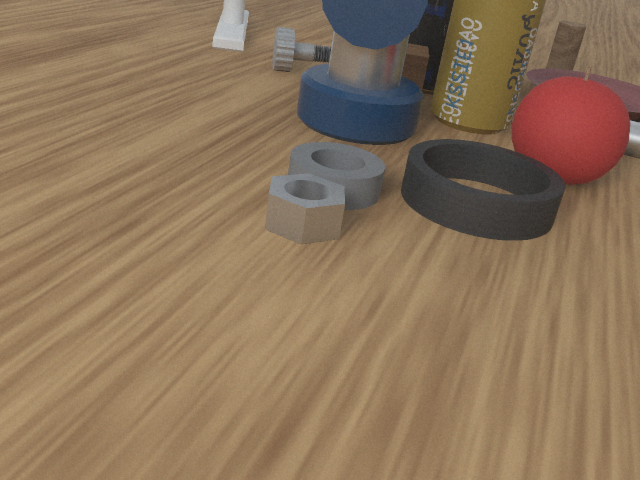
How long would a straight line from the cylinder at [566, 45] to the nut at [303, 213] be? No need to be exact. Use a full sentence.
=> A string stretched from the cylinder at [566, 45] to the nut at [303, 213] would measure 564 millimetres.
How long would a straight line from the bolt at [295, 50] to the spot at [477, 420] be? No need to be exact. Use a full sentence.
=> A string stretched from the bolt at [295, 50] to the spot at [477, 420] would measure 449 millimetres.
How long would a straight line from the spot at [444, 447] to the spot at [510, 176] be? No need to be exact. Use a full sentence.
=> A string stretched from the spot at [444, 447] to the spot at [510, 176] would measure 252 millimetres.
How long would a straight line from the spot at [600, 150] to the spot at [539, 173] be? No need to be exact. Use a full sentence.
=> A string stretched from the spot at [600, 150] to the spot at [539, 173] would measure 46 millimetres.
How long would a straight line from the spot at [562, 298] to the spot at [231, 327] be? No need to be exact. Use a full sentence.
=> A string stretched from the spot at [562, 298] to the spot at [231, 327] would measure 163 millimetres.
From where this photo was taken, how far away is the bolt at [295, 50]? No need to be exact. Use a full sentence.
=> The z-distance from the camera to the bolt at [295, 50] is 621 millimetres.
